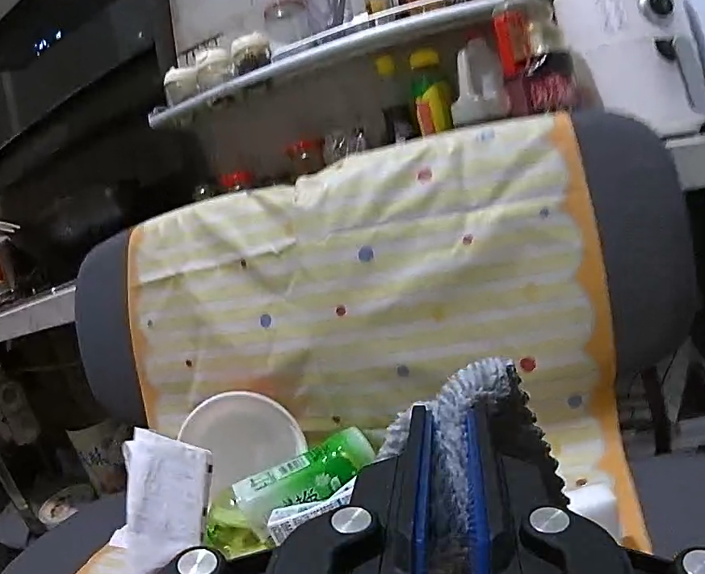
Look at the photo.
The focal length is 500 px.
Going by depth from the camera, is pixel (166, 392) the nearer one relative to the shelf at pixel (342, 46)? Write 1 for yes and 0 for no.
1
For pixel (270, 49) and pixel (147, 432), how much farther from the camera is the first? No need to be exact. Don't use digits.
sixty-five centimetres
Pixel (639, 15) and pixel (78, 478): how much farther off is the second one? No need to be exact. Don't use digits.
eighty-seven centimetres
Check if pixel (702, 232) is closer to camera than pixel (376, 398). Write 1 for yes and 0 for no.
0
